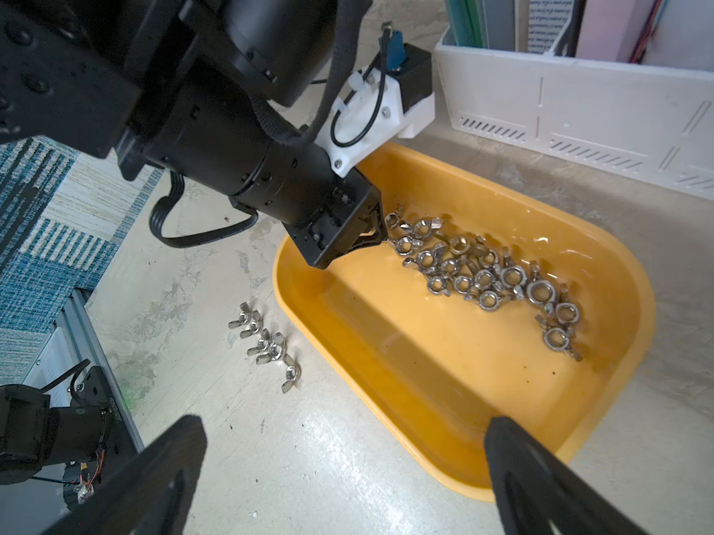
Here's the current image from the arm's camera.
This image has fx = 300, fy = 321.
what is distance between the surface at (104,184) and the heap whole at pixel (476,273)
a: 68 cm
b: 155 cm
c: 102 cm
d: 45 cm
a

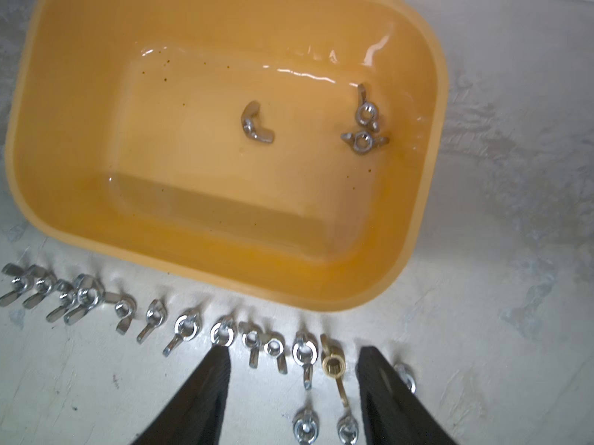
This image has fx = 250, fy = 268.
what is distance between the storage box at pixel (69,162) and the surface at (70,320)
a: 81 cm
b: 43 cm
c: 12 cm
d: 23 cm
c

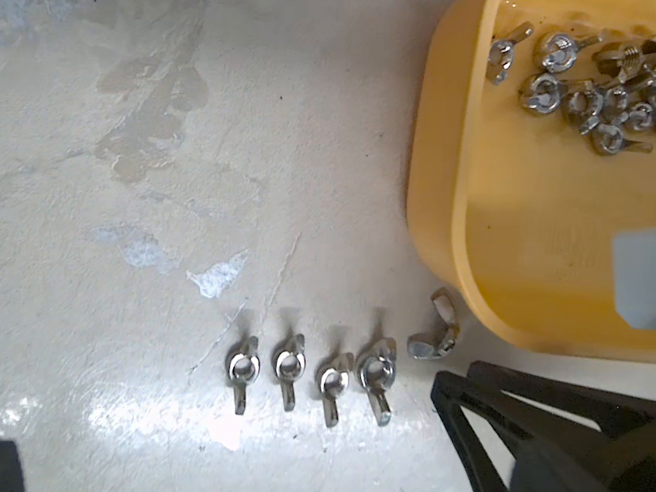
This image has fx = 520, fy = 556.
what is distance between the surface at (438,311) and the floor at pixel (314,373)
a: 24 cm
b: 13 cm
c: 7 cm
c

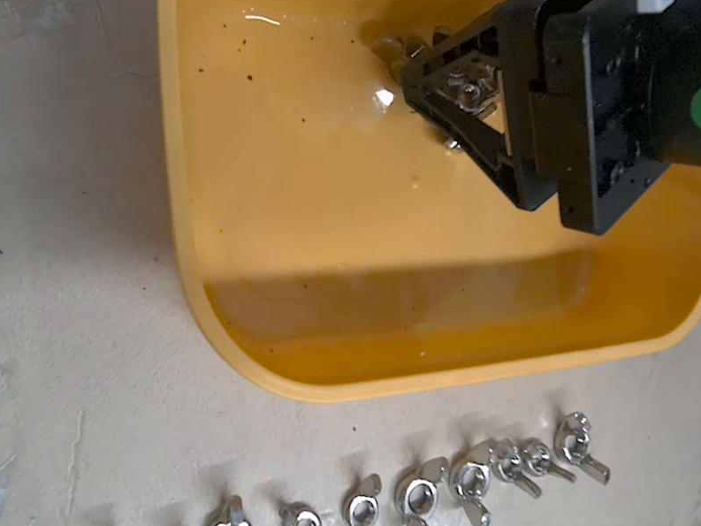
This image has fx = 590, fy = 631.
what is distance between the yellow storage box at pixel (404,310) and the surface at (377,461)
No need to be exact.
7 cm

